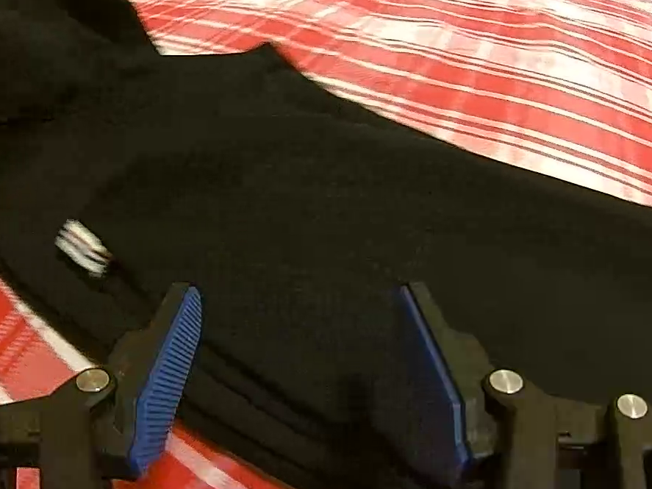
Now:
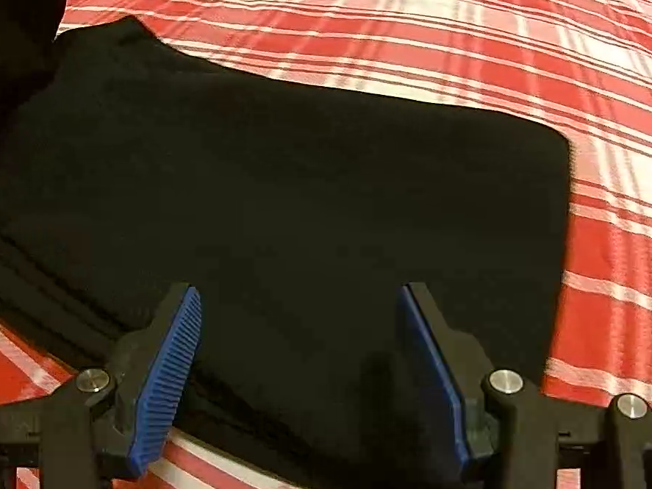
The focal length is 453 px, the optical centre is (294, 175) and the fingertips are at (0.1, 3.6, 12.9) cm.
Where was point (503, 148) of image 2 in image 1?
out of view
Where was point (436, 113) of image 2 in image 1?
[607, 199]
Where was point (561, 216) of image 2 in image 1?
out of view
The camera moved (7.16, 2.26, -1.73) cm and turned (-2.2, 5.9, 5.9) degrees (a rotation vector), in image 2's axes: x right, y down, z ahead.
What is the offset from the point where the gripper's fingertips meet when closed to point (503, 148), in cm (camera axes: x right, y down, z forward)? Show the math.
Match in image 1: out of view, so can't triangulate
Depth ≈ 19.2 cm
Right of the camera ≈ 9.6 cm
Down from the camera ≈ -1.3 cm
Offset = (right, down, depth) − fingertips = (9.6, -1.3, 19.2) − (0.1, 3.6, 12.9) = (9.5, -4.9, 6.3) cm
Would the fingertips close on that exact spot? no
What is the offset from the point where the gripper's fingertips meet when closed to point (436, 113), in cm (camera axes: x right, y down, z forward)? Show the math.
Match in image 1: (607, 199)
Lens distortion: too large to triangulate
Depth ≈ 20.5 cm
Right of the camera ≈ 6.7 cm
Down from the camera ≈ -2.9 cm
Offset = (right, down, depth) − fingertips = (6.7, -2.9, 20.5) − (0.1, 3.6, 12.9) = (6.6, -6.5, 7.6) cm
Would the fingertips close on that exact spot? no
